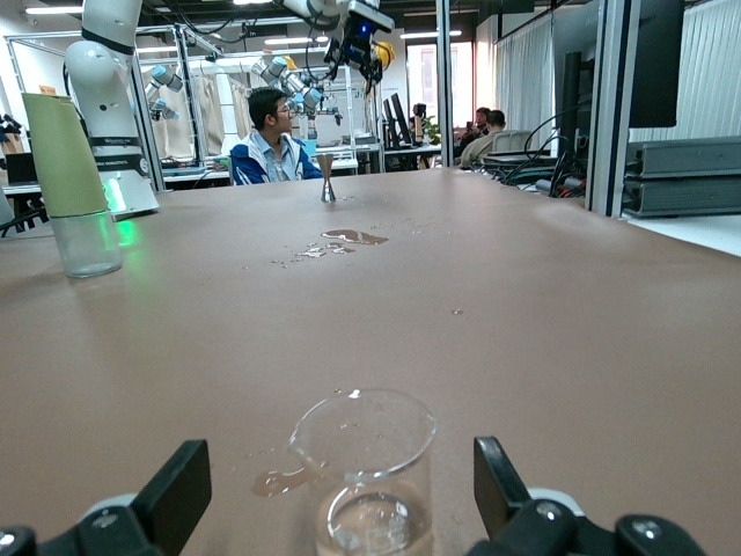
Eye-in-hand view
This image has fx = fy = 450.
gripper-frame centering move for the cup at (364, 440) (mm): right 7 / down 36
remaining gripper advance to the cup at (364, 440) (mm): 74
